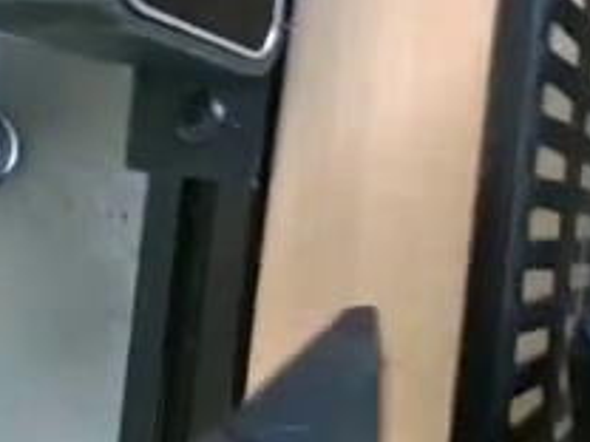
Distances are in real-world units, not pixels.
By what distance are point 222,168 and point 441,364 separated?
4.9 cm

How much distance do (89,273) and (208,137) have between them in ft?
2.92

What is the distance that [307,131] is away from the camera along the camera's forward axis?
15.5 centimetres

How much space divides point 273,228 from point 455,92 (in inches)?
1.50

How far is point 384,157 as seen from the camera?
150 millimetres

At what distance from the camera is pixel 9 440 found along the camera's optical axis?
1043 mm

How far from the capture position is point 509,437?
0.10 metres

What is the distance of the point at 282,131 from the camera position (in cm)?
15.6

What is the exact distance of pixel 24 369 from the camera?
104.2 centimetres

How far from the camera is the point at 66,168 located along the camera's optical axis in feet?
3.39

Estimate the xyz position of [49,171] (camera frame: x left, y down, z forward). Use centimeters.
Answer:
(26.6, -5.6, 104.1)

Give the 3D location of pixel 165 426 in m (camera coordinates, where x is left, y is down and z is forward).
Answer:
(0.022, 0.036, 0.164)

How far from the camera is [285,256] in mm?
156

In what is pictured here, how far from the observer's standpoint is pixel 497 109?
9.7cm

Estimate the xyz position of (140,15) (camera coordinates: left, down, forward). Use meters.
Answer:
(0.019, -0.026, 0.117)
